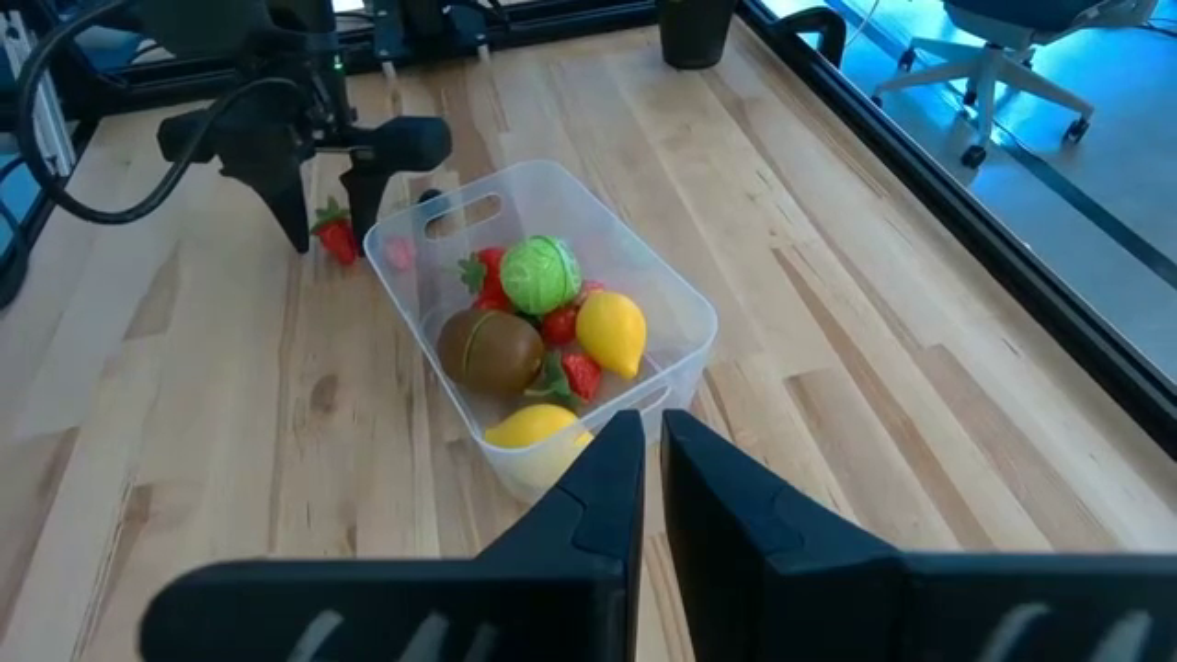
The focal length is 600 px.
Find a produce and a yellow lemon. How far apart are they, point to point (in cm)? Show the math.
Produce: pixel (488, 342), depth ≈ 35.3 cm
Yellow lemon: pixel (611, 320), depth ≈ 32.9 cm
Difference in the image plane ≈ 7.3 cm
Depth difference = 35.3 - 32.9 = 2.4 cm
Straight-line distance = √(difference in the image plane² + depth difference²) = √(7.3² + 2.4²) = 7.7 cm
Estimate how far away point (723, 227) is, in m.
0.481
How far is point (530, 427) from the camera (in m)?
0.295
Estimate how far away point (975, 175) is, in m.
1.843
